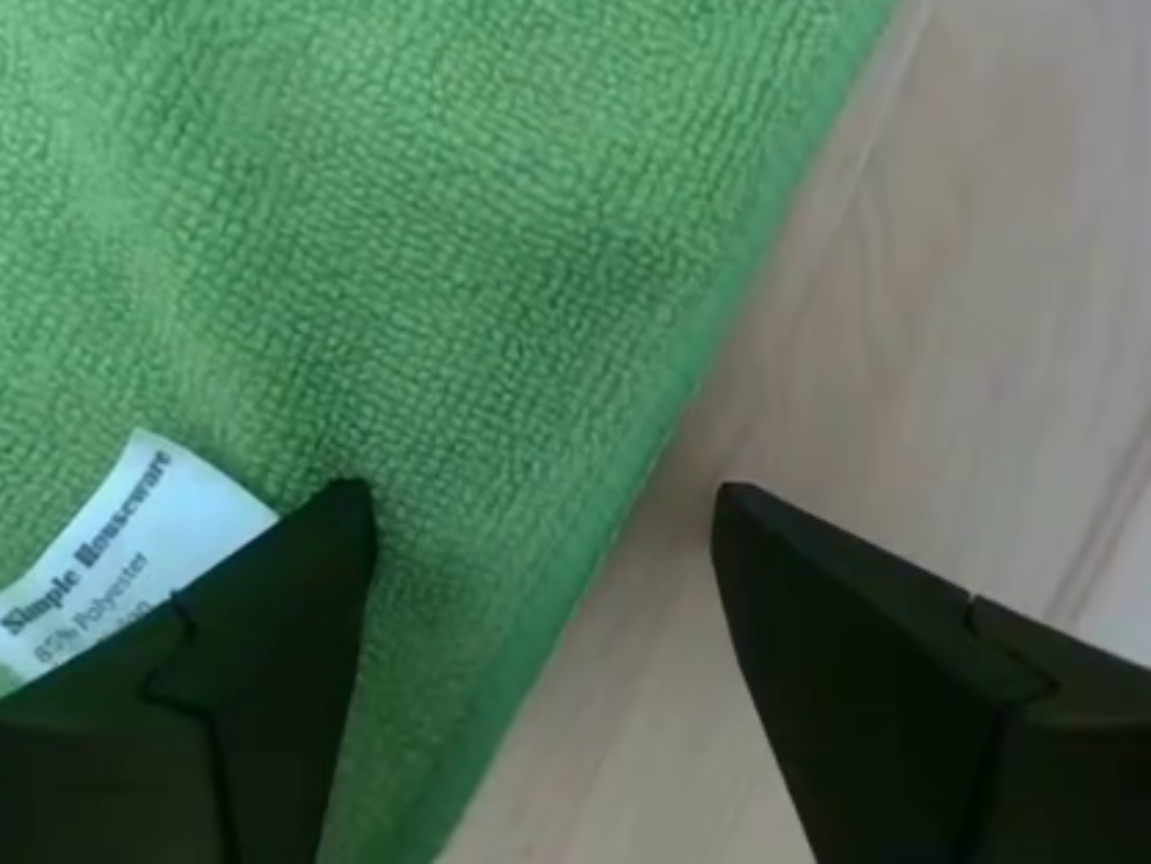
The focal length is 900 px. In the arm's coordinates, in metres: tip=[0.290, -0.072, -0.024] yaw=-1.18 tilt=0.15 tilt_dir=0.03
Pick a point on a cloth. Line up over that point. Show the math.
Cloth: pixel (280, 164)
Going straight down, the gripper lands at: (544, 530)
Gap right in the picture: about -0.031 m
Gap up in the picture: about 0.044 m
Picture right, in the arm's axes = (cos(yaw), sin(yaw)) = (cos(-1.18), sin(-1.18)) = (0.381, -0.925)
Picture up, in the arm's axes = (-sin(yaw), cos(yaw)) = (0.925, 0.381)
Move = gap right * picture right + gap up * picture up = -0.031 * (0.381, -0.925) + 0.044 * (0.925, 0.381) = (0.029, 0.045) m
New position = tip + move = (0.290, -0.072) + (0.029, 0.045) = (0.319, -0.027) m
Length of the move = sqrt(0.029^2 + 0.045^2) = 0.054 m
Lined up already (within 0.02 m)? 0.054 >= 0.02, so no
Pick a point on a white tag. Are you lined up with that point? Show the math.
White tag: pixel (169, 517)
Going straight down, the gripper lands at: (544, 530)
Gap right in the picture: about -0.044 m
Gap up in the picture: about 0.004 m
Picture right, in the arm's axes = (cos(yaw), sin(yaw)) = (cos(-1.18), sin(-1.18)) = (0.381, -0.925)
Picture up, in the arm's axes = (-sin(yaw), cos(yaw)) = (0.925, 0.381)
Move = gap right * picture right + gap up * picture up = -0.044 * (0.381, -0.925) + 0.004 * (0.925, 0.381) = (-0.013, 0.042) m
New position = tip + move = (0.290, -0.072) + (-0.013, 0.042) = (0.277, -0.030) m
Length of the move = sqrt((-0.013)^2 + 0.042^2) = 0.044 m
Lined up (within 0.02 m)? 0.044 >= 0.02, so no
